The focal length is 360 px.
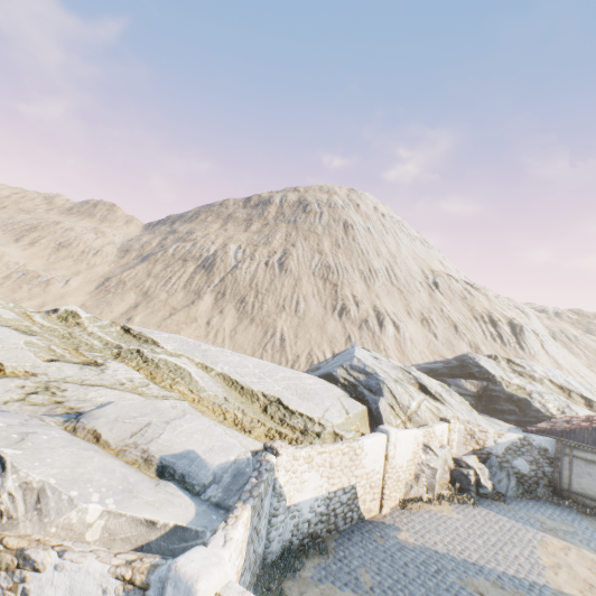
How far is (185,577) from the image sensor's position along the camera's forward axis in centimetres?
485

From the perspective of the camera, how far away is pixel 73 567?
512 cm

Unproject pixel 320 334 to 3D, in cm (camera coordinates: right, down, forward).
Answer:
(314, 515, 5161)

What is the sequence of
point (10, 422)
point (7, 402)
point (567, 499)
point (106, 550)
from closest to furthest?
point (106, 550) < point (10, 422) < point (7, 402) < point (567, 499)

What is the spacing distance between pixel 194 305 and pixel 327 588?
1900 inches

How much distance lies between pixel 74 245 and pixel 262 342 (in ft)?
171

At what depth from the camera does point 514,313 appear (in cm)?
7013

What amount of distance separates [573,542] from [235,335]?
39843 mm

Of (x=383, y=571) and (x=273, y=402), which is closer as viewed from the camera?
(x=383, y=571)

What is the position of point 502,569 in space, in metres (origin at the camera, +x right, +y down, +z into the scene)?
(6.61, 8.83, 12.41)

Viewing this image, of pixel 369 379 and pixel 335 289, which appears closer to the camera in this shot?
pixel 369 379

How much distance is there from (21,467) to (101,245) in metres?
82.2

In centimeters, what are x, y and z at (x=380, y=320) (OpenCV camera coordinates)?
(1231, 342, 5525)

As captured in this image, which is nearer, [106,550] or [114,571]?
[114,571]

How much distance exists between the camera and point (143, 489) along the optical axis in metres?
7.41

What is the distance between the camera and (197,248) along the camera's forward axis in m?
70.7

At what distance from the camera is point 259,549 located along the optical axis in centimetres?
946

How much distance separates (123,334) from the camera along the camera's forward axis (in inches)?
625

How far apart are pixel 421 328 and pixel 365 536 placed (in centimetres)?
4815

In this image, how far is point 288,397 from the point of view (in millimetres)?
17128

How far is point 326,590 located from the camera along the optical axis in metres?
9.86

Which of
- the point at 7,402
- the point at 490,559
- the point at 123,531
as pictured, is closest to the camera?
the point at 123,531

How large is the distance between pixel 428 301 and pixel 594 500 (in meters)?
48.3
